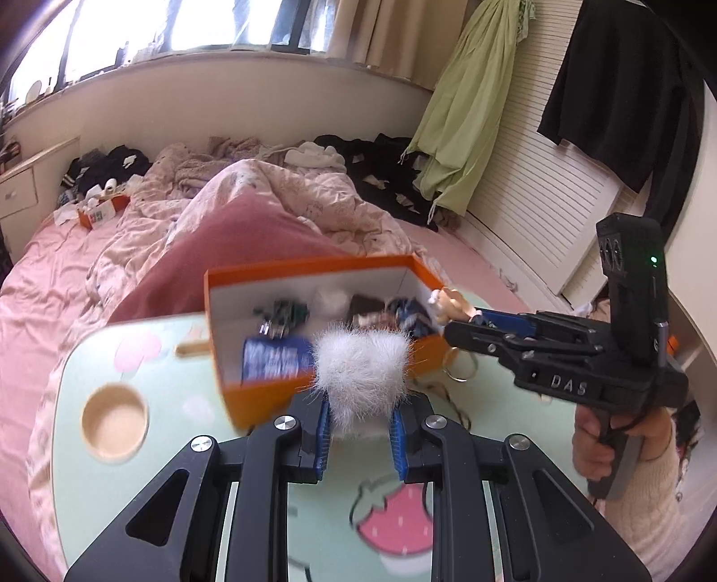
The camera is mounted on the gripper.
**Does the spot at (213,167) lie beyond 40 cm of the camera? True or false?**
True

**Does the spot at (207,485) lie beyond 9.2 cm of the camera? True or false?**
False

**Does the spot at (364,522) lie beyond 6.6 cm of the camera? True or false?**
True

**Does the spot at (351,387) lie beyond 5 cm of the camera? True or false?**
True

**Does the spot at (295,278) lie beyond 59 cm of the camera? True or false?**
False

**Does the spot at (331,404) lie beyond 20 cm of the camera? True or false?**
False

